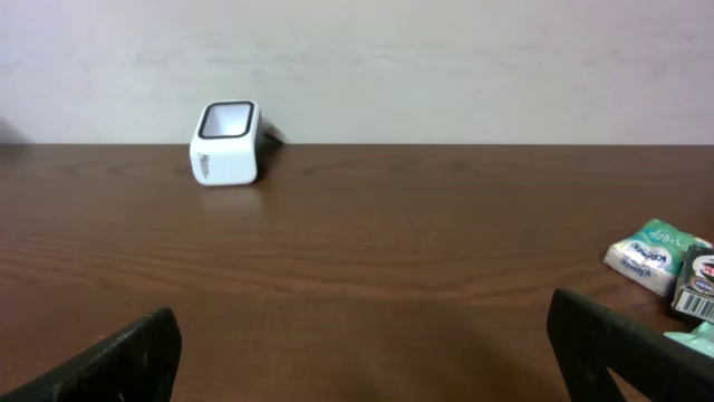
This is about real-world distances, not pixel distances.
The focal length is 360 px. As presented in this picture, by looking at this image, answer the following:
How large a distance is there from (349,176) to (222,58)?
0.886 feet

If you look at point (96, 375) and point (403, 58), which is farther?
point (403, 58)

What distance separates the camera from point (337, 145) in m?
0.612

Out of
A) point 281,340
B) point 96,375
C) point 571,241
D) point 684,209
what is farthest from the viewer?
point 684,209

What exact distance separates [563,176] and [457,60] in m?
0.219

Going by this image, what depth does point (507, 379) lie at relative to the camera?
0.834 ft

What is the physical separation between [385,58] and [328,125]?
13.7 centimetres

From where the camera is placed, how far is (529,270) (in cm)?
34.4

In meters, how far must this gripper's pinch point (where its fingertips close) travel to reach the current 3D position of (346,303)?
0.232

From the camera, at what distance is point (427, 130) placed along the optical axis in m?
0.575

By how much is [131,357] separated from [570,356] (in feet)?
0.312

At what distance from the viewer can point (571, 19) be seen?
473mm

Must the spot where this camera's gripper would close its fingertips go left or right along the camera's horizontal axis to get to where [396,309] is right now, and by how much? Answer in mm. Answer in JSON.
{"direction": "right", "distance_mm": 37}

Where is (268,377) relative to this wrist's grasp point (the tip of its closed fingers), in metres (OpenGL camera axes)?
(-0.062, -0.094, -0.166)

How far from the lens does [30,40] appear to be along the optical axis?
0.570m

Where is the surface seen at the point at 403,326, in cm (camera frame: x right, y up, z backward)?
(4.1, -10.4, -29.6)

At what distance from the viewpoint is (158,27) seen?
21.17 inches

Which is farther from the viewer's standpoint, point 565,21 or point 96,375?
point 565,21

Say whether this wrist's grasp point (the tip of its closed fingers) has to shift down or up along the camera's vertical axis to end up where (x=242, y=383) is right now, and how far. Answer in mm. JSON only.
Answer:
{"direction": "down", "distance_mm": 97}

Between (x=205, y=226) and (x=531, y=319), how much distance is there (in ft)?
1.153

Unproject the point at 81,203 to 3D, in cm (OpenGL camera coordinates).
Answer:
(-36.2, -0.6, -47.7)

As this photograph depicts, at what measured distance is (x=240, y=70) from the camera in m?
0.558

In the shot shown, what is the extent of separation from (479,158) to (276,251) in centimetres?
34.7

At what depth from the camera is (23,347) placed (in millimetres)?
289

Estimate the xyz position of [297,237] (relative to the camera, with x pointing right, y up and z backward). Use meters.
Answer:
(-0.062, -0.042, -0.400)

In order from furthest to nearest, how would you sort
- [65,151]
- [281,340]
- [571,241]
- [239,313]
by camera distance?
1. [65,151]
2. [571,241]
3. [239,313]
4. [281,340]
